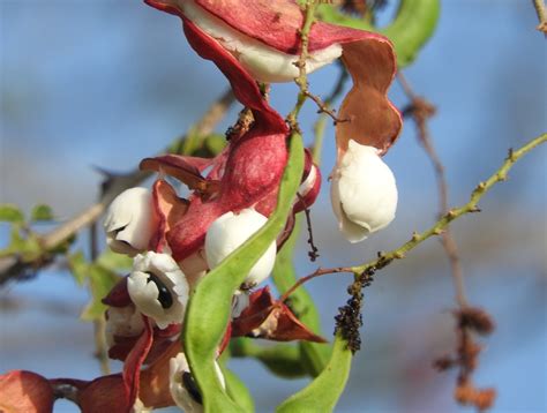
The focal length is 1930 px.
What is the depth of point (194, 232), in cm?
44.4
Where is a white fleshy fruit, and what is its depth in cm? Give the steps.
Location: (362, 193)
Endpoints: (361, 145), (364, 239)
Apparent size = sqrt((364 - 361)^2 + (239 - 145)^2) = 94 px
True size ≈ 2.1 cm
Depth = focal length * true size / apparent size = 1930 * 2.1 / 94 = 43.1 cm
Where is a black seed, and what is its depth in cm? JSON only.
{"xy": [162, 291], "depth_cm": 43.7}
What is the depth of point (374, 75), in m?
0.452
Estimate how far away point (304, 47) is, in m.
0.436
